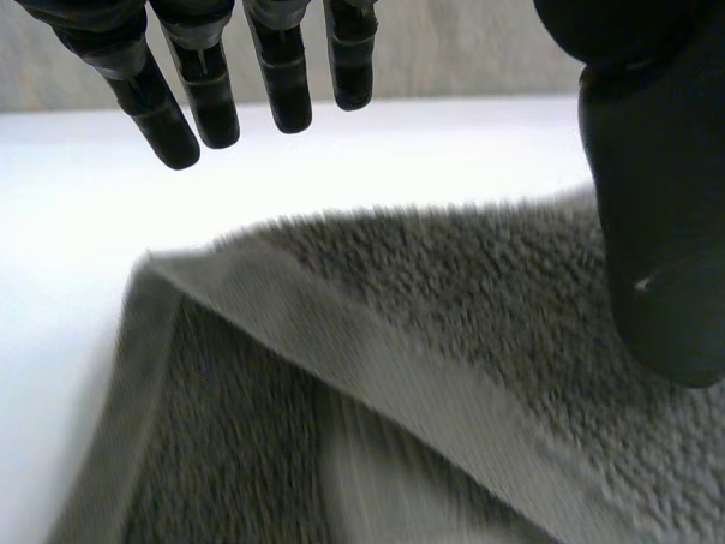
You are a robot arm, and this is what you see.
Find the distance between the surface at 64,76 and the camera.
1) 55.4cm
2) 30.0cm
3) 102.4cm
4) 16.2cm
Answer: 1
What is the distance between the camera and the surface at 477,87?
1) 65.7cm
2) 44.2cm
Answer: 1
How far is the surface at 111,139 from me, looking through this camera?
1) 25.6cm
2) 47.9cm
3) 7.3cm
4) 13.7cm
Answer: 2
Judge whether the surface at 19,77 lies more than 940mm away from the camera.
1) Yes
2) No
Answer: 2
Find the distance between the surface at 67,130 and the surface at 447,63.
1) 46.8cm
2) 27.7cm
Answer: 1
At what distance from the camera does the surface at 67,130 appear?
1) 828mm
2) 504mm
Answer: 2
